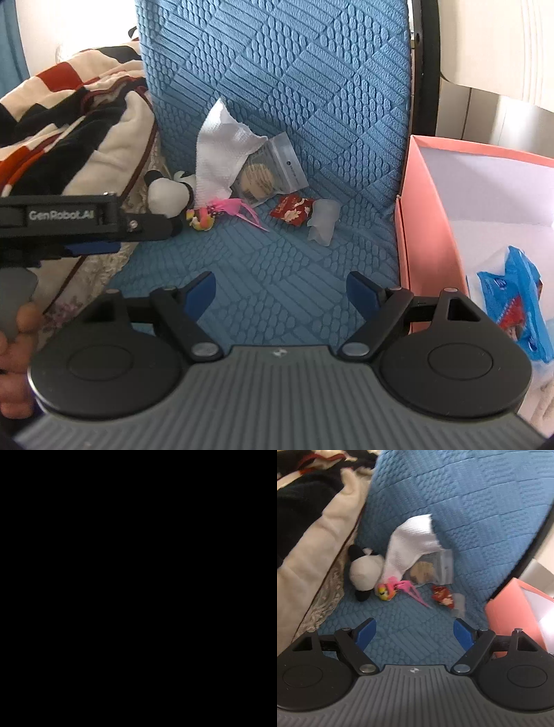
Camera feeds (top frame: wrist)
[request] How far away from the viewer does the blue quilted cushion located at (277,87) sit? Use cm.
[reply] The camera is 28.6 cm from the blue quilted cushion located at (277,87).
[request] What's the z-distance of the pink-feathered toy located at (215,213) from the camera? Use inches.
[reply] About 14.0 in from the camera.
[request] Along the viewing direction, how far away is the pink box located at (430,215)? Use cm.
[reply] I'd say 17.9 cm.
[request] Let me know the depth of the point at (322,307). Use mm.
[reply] That's 242 mm.
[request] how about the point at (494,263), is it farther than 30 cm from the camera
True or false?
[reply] False.
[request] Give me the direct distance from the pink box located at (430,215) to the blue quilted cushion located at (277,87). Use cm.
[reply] About 22.4 cm, straight-line.
